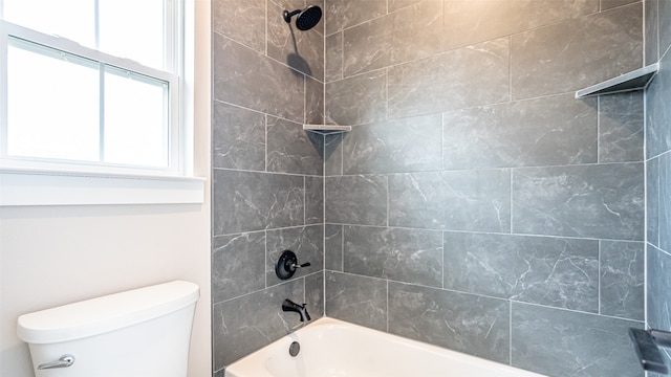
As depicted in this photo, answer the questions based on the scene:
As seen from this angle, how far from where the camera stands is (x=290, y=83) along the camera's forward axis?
1766mm

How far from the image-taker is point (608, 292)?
1.24 metres

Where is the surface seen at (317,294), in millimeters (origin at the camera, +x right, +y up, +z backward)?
(-119, -693, -1957)

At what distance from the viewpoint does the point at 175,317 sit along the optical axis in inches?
40.4

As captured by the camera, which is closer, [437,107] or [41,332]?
[41,332]

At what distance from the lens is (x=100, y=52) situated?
1077 mm

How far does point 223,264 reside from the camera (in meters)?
1.39

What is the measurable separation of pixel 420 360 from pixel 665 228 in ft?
3.87

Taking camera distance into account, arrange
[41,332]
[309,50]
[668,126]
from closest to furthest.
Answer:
[41,332], [668,126], [309,50]

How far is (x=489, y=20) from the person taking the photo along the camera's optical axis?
1.48 metres

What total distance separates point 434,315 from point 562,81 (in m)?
1.28

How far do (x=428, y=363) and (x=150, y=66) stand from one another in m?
1.93

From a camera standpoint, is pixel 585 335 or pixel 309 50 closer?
pixel 585 335

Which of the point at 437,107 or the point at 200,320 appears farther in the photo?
the point at 437,107

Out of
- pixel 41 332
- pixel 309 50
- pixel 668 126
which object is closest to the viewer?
pixel 41 332

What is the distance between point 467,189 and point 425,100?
53 centimetres

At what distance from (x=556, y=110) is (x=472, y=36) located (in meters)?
0.54

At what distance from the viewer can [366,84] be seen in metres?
1.84

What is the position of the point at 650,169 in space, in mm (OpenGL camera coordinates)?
(1174, 72, -1120)

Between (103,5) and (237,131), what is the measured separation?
25.6 inches

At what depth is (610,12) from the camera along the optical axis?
1239mm

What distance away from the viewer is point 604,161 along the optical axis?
49.3 inches

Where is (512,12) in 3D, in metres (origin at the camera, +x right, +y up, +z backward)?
(0.84, 0.84, -1.43)
